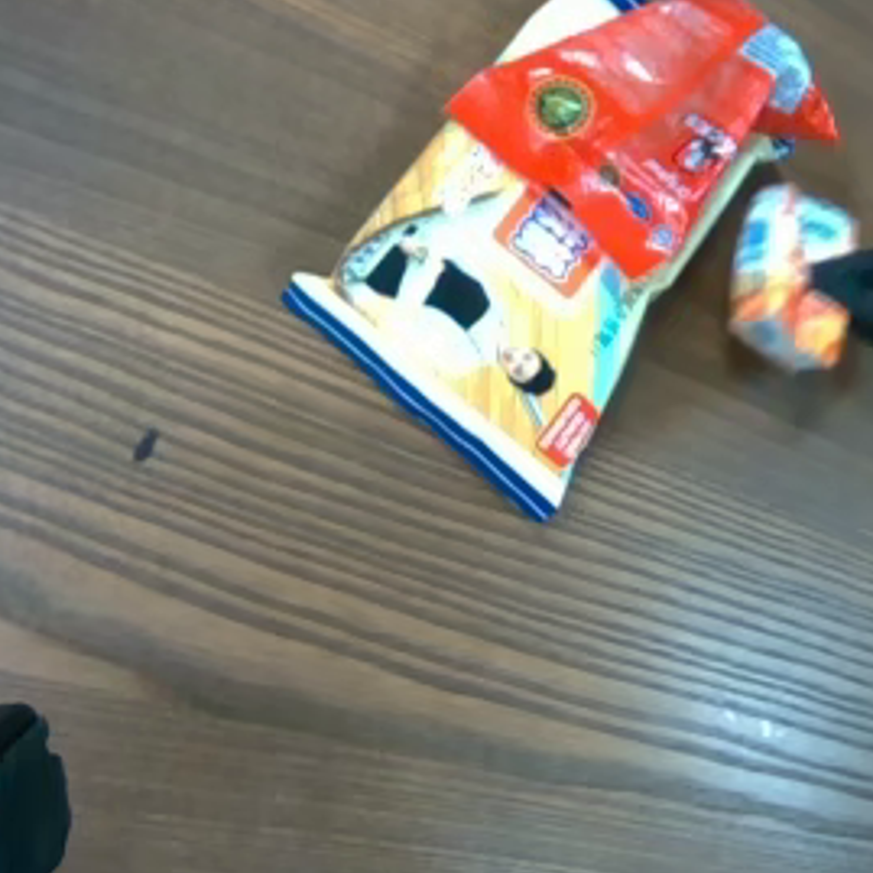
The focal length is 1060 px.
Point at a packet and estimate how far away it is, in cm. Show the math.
Location: (475, 300)
Edge pixels: (405, 176), (640, 321)
Apparent size = sqrt((640 - 405)^2 + (321 - 176)^2) = 276 px
Actual size: about 11.1 cm
Depth = focal length * actual size / apparent size = 1060 * 11.1 / 276 = 42.6 cm
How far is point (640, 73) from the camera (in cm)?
44.2
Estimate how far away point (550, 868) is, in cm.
43.0
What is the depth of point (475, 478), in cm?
43.9
